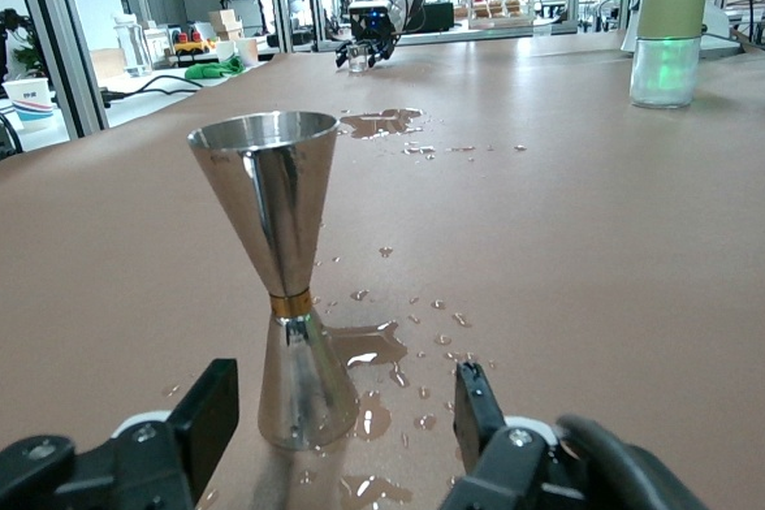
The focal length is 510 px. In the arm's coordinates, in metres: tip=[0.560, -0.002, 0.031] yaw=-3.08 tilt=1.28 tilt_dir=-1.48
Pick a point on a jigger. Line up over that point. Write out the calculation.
Jigger: at (264, 161)
Where the gripper would land: (357, 471)
Error right in the picture: about -0.014 m
Error up in the picture: about 0.009 m
Picture right, in the arm's axes = (cos(yaw), sin(yaw)) = (cos(-3.08), sin(-3.08)) = (-0.998, -0.062)
Picture up, in the arm's axes = (-sin(yaw), cos(yaw)) = (0.062, -0.998)
Move = error right * picture right + error up * picture up = -0.014 * (-0.998, -0.062) + 0.009 * (0.062, -0.998) = (0.015, -0.008) m
Goal = tip + move = (0.560, -0.002) + (0.015, -0.008) = (0.575, -0.010) m
Distance to move = sqrt(0.015^2 + (-0.008)^2) = 0.017 m
Lined up already (within 0.02 m)? 0.017 < 0.02, so yes
